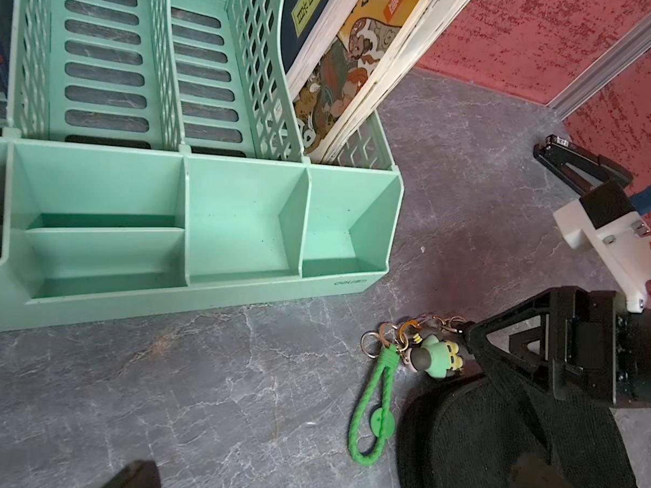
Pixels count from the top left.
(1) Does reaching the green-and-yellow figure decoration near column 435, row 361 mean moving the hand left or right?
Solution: right
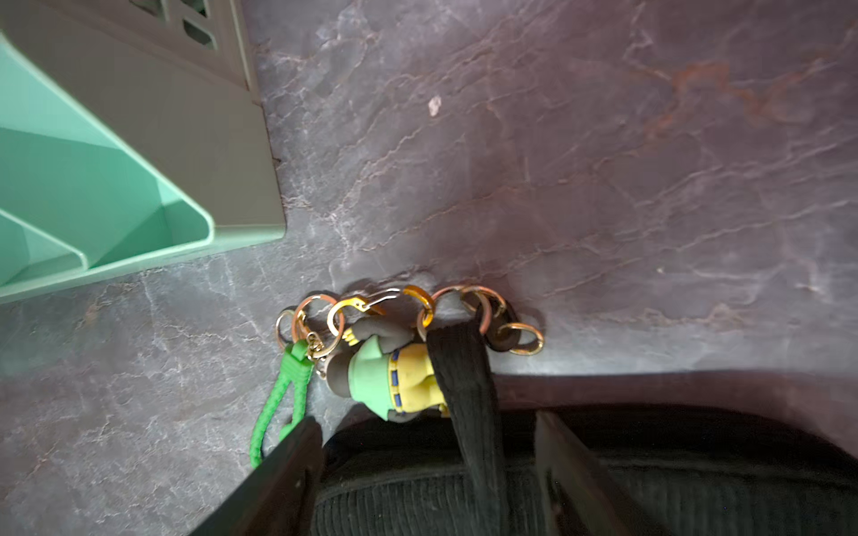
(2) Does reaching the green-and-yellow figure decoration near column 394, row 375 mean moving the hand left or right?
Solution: left
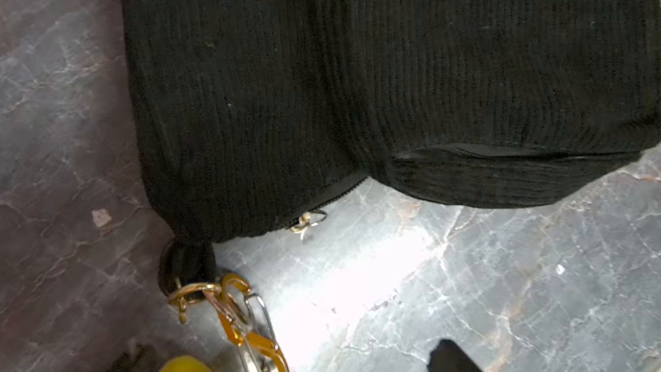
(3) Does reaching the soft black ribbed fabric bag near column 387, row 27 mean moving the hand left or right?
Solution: right
